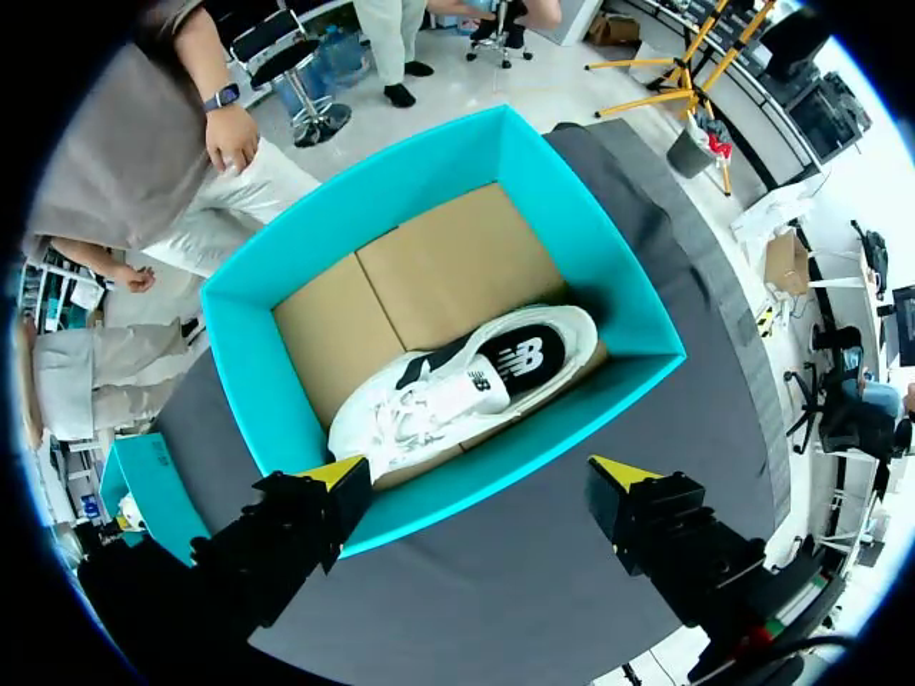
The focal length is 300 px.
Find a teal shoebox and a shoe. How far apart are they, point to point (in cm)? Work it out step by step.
Teal shoebox: at (483, 149), depth ≈ 28.1 cm
Shoe: at (431, 400), depth ≈ 25.4 cm
Offset across the image ≈ 27.2 cm
Depth offset = 28.1 - 25.4 = 2.7 cm
Straight-line distance = √(offset across the image² + depth offset²) = √(27.2² + 2.7²) = 27.3 cm
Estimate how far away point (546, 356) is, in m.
0.29
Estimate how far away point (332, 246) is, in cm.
30.7
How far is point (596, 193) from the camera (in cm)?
37.0
